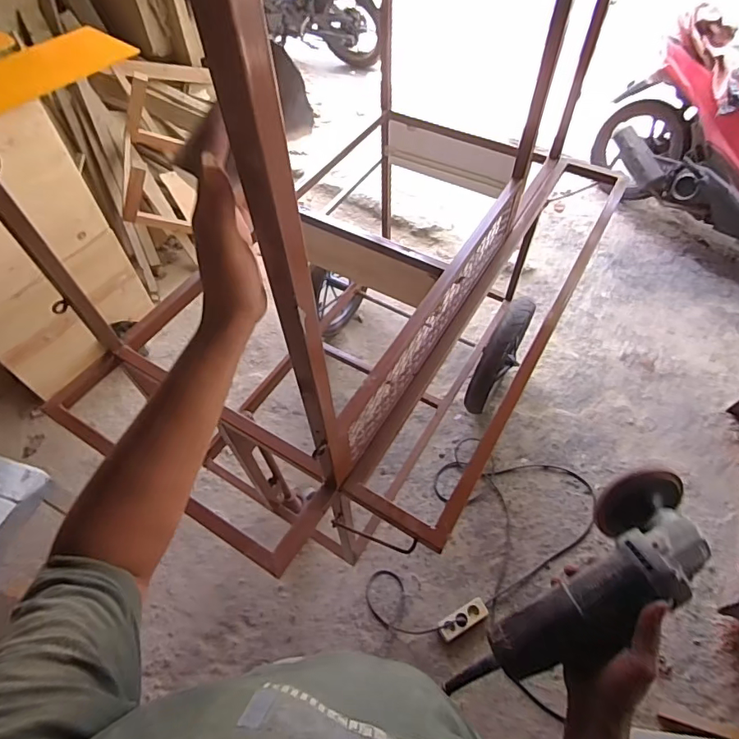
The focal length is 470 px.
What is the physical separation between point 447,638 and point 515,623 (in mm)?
1114

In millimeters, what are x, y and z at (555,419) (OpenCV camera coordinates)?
(756, 205, 1926)

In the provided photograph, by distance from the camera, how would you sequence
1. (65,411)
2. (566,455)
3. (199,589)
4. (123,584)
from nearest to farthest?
1. (123,584)
2. (65,411)
3. (199,589)
4. (566,455)

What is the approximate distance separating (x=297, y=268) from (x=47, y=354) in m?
1.999

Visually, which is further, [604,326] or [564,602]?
[604,326]

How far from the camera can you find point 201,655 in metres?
1.508

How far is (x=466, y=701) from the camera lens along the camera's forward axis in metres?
1.422

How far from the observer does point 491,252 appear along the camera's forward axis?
1.142 metres

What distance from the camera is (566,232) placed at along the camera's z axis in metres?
2.570

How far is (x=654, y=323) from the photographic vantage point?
218.0 centimetres

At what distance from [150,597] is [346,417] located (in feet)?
4.768

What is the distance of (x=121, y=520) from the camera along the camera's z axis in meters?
0.402

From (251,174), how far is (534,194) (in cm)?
122.2

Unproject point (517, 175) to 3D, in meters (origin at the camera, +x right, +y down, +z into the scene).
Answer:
(0.334, -0.437, 1.067)

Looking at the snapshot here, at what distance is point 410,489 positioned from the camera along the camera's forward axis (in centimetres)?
179.3

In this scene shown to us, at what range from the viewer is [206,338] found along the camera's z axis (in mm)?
399

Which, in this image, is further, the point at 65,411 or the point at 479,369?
the point at 479,369

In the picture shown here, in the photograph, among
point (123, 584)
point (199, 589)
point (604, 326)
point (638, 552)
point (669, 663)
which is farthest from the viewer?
point (604, 326)

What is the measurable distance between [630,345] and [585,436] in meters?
0.549

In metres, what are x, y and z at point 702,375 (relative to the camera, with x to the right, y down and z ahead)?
(1.425, 0.026, 2.027)

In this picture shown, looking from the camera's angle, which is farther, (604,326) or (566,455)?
(604,326)

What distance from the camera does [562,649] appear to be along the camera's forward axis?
0.478 metres

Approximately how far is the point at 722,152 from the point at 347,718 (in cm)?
286.1
